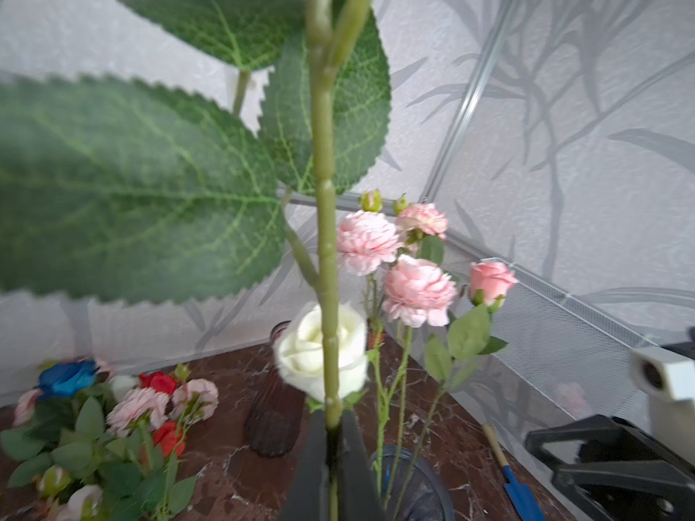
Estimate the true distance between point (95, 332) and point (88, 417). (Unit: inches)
6.8

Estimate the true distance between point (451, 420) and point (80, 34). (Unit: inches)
37.7

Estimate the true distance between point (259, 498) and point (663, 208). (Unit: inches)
34.4

